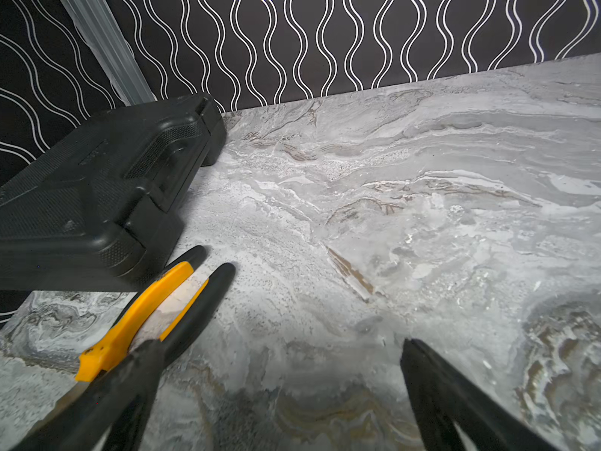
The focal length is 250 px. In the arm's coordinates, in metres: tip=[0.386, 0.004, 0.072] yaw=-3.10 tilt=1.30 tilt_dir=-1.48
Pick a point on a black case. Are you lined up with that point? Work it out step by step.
Black case: at (85, 195)
Spot straight below the gripper: (306, 403)
Gap right in the image: about -0.173 m
Gap up in the image: about 0.133 m
Image right, in the arm's axes = (cos(yaw), sin(yaw)) = (cos(-3.10), sin(-3.10)) = (-0.999, -0.042)
Image up, in the arm's axes = (-sin(yaw), cos(yaw)) = (0.042, -0.999)
Move = gap right * image right + gap up * image up = -0.173 * (-0.999, -0.042) + 0.133 * (0.042, -0.999) = (0.178, -0.126) m
Target = tip + move = (0.386, 0.004) + (0.178, -0.126) = (0.564, -0.122) m
Distance to move = sqrt(0.178^2 + (-0.126)^2) = 0.218 m
Lined up (within 0.02 m)? 0.218 >= 0.02, so no
